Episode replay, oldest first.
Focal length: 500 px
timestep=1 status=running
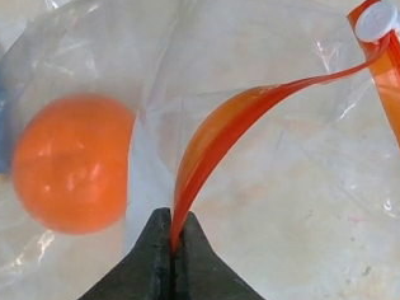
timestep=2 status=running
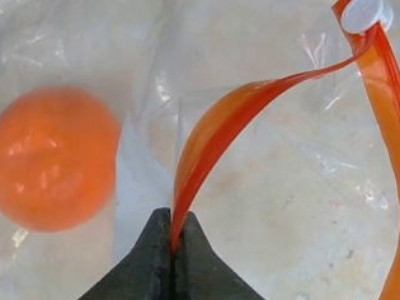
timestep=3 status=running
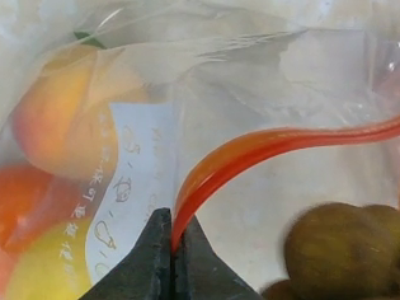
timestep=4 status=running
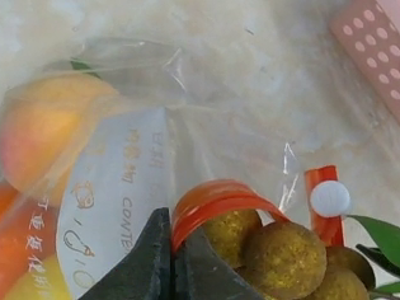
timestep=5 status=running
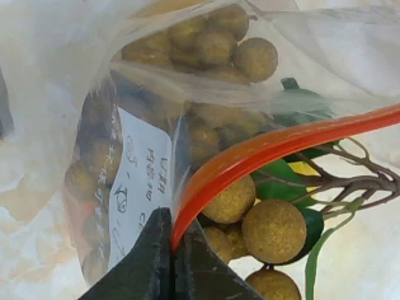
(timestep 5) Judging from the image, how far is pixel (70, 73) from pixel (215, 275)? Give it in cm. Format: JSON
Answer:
{"estimate_cm": 27}
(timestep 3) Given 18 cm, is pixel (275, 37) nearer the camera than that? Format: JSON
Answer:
{"estimate": false}
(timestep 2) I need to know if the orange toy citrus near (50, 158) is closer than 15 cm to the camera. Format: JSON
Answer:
{"estimate": false}
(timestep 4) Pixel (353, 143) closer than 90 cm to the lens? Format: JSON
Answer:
{"estimate": true}
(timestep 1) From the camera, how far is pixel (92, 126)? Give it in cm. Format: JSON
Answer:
{"estimate_cm": 28}
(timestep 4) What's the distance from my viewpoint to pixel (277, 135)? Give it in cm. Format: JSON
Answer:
{"estimate_cm": 37}
